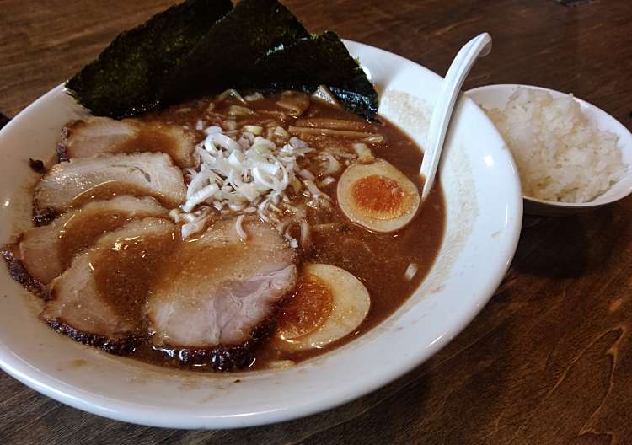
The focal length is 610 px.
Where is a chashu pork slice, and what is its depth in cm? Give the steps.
Pixel: (221, 294)
Edge pixels: (168, 351), (276, 232)
Size in pixels = √((276 - 168)² + (351 - 232)²) = 161 px
Physical size ≈ 7.8 cm
Depth = focal length · physical size / size in pixels = 610 · 7.8 / 161 = 29.6 cm
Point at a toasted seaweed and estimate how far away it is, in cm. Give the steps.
Pixel: (315, 72)
Edge pixels: (258, 60), (372, 85)
Size in pixels = √((372 - 258)² + (85 - 60)²) = 117 px
Physical size ≈ 8.1 cm
Depth = focal length · physical size / size in pixels = 610 · 8.1 / 117 = 42.2 cm
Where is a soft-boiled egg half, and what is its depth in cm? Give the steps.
Pixel: (322, 308)
Edge pixels: (276, 346), (356, 278)
Size in pixels = √((356 - 276)² + (346 - 278)²) = 105 px
Physical size ≈ 5.1 cm
Depth = focal length · physical size / size in pixels = 610 · 5.1 / 105 = 29.6 cm
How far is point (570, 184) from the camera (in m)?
0.361
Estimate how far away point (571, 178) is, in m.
0.362
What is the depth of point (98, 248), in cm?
30.8
